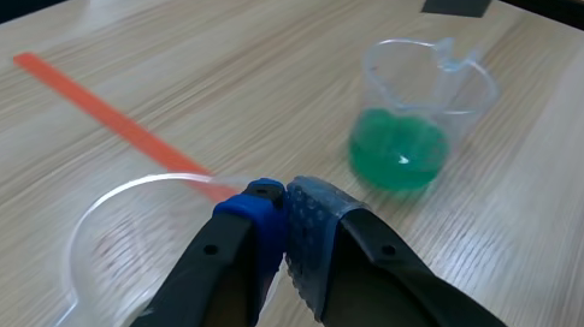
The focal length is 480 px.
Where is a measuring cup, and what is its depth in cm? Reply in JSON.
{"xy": [397, 135], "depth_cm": 33.0}
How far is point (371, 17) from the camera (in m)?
0.580
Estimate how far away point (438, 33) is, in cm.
56.7
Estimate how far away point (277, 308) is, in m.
0.288
